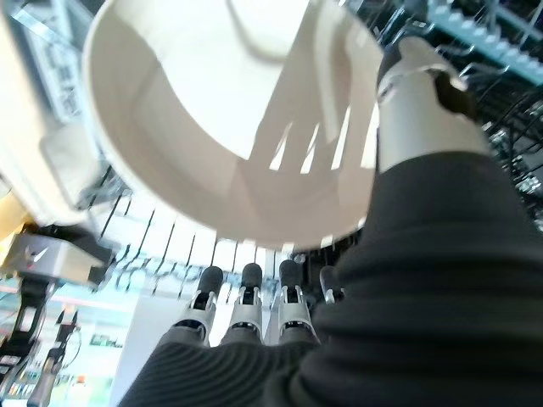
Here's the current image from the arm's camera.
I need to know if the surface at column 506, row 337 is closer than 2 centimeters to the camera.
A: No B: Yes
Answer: A
